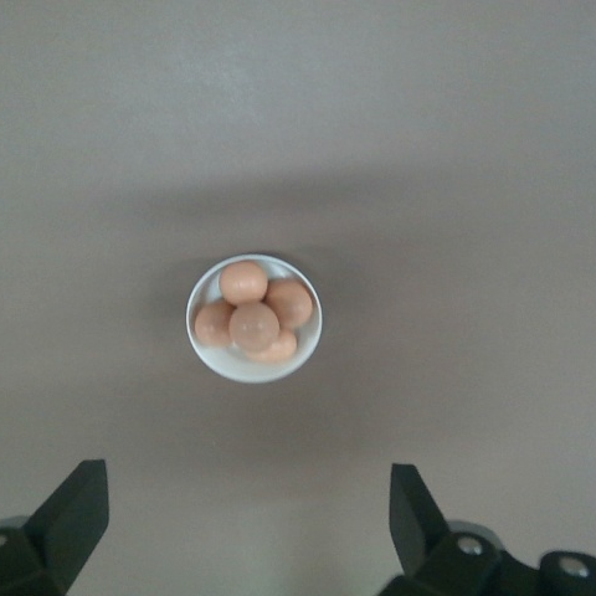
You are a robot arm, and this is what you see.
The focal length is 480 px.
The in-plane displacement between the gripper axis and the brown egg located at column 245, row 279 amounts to 2 cm to the left and 5 cm up.
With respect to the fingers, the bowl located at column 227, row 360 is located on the left.
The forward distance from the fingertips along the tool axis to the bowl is 28 cm.
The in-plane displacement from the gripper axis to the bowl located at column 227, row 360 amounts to 4 cm to the left and 3 cm down.
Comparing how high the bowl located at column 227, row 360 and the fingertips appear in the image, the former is higher.
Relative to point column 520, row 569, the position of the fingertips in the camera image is higher.
